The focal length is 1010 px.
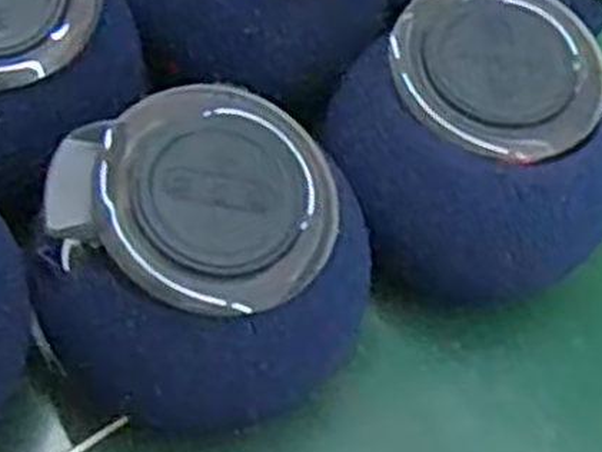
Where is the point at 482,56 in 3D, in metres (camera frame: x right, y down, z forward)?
(0.078, -0.072, 0.433)

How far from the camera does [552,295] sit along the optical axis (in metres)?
0.485

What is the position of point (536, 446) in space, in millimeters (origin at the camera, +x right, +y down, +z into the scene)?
(104, 98, 453)

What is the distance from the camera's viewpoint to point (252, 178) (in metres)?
0.378

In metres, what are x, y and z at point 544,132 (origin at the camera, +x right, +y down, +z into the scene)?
(0.100, -0.038, 0.417)

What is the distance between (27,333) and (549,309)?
24.0 cm

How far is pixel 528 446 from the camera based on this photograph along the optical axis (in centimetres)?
45.3

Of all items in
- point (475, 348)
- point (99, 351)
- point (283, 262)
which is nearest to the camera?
point (283, 262)

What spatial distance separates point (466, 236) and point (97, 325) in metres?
0.163

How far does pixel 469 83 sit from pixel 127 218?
0.522ft

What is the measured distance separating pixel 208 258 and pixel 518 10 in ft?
0.620

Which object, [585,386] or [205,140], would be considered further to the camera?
[585,386]

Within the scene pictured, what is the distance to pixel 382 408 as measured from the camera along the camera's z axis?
0.445m

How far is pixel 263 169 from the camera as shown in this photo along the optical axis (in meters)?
0.382

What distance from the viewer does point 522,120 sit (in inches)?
16.52

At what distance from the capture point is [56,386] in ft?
1.367

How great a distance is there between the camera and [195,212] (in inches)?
14.47

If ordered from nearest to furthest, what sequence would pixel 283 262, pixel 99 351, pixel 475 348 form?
1. pixel 283 262
2. pixel 99 351
3. pixel 475 348

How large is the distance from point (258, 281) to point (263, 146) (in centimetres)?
5.6

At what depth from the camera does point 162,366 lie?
0.422 metres

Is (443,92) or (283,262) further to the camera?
(443,92)

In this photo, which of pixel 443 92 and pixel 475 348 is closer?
pixel 443 92

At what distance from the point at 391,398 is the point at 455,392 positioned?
0.031 metres
